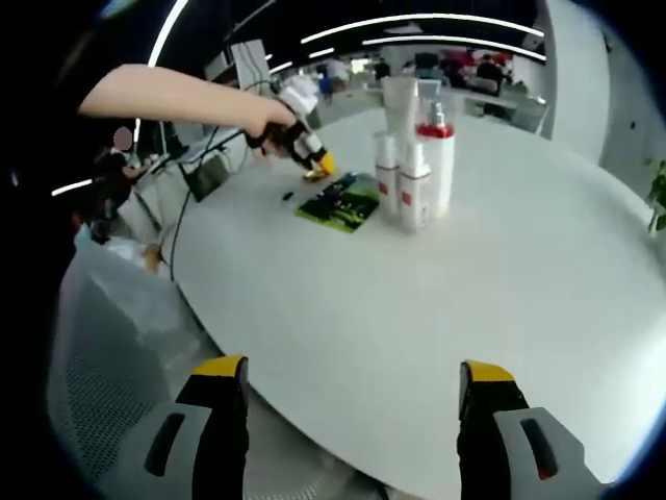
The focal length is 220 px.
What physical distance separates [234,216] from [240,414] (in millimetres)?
405

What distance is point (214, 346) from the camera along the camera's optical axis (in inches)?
8.83

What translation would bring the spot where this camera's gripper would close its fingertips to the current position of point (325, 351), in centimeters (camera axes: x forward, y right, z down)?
(6.0, -3.1, 2.8)

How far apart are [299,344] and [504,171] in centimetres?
49.6

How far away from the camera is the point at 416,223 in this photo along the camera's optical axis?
0.26 m

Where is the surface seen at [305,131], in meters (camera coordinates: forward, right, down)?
(0.314, -0.067, -0.211)

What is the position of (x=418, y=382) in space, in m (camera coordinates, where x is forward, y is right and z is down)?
(0.154, 0.060, 0.101)

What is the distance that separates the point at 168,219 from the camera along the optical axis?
1316mm

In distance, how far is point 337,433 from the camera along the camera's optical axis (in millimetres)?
135

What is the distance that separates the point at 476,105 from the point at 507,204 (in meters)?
2.46

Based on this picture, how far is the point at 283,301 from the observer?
0.23m

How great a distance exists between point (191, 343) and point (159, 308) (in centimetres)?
12.4

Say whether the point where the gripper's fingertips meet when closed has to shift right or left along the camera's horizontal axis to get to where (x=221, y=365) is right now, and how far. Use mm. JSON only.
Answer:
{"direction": "left", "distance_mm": 72}

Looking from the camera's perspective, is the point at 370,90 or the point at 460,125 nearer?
the point at 460,125

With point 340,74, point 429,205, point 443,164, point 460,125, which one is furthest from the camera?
point 340,74

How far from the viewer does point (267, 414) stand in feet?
0.55

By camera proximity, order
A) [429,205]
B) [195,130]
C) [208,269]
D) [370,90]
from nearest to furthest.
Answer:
[429,205]
[208,269]
[370,90]
[195,130]

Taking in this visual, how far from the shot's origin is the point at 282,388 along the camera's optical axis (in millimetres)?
168

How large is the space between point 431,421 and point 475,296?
12.9 centimetres

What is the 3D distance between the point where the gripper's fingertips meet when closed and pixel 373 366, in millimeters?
58

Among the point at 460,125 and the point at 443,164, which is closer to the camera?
the point at 443,164

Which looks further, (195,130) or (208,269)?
(195,130)

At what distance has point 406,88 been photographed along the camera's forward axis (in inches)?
7.22

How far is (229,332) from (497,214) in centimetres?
39.6

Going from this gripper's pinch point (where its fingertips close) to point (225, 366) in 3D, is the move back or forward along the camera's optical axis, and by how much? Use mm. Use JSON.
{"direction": "back", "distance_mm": 42}

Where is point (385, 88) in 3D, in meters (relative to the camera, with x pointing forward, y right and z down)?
(0.204, 0.047, -0.208)

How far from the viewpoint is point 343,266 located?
255 mm
